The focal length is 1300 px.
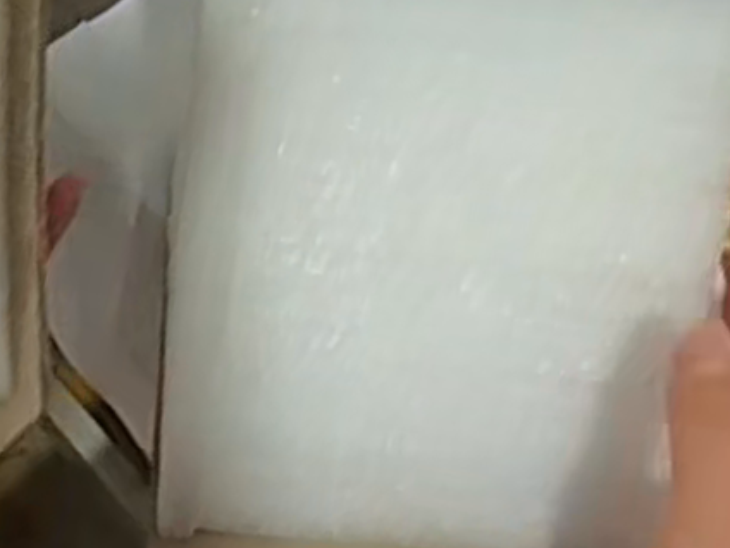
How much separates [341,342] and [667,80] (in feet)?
0.392

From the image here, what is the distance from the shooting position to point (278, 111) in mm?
378

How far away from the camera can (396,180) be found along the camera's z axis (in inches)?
15.11

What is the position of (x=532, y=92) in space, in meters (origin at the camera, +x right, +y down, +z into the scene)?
(0.046, -0.052, 0.379)

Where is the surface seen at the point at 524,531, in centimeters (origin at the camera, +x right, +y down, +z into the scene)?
(4.7, 7.8, 41.7)

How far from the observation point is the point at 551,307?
0.402 metres

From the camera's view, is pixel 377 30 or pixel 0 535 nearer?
pixel 377 30

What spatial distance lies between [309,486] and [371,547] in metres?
0.027

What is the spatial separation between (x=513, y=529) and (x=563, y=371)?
52mm

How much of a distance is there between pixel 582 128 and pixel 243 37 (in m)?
0.100

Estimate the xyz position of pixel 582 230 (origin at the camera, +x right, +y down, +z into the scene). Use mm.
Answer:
(62, -13, 396)

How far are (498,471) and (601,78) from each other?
121mm

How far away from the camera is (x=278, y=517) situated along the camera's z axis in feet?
1.332

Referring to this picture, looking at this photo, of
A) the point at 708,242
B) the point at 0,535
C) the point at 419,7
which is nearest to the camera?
the point at 419,7

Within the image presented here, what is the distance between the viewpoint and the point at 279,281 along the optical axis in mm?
389

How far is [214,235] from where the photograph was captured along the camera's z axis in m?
0.386

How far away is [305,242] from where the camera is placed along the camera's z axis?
1.272ft

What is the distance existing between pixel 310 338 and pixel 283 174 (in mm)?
50

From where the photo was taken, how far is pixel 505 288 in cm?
39.6

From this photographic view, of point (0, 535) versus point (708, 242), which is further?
point (0, 535)

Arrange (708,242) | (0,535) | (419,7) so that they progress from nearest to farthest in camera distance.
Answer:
1. (419,7)
2. (708,242)
3. (0,535)

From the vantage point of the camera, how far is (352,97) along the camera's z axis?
1.238 feet
